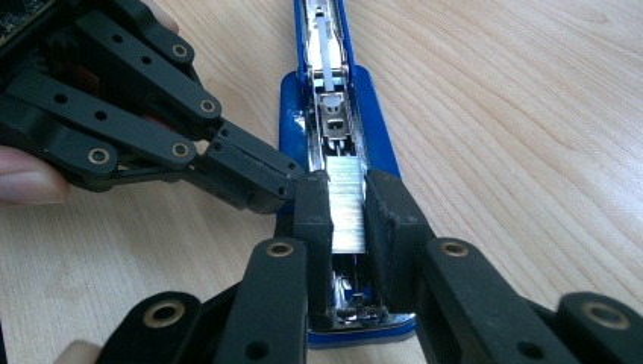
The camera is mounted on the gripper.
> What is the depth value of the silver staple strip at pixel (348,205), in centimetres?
The depth is 9.7 centimetres.
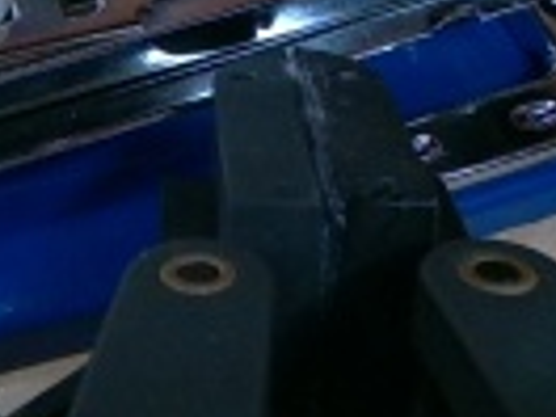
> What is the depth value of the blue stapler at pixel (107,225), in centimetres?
The depth is 10.9 centimetres.
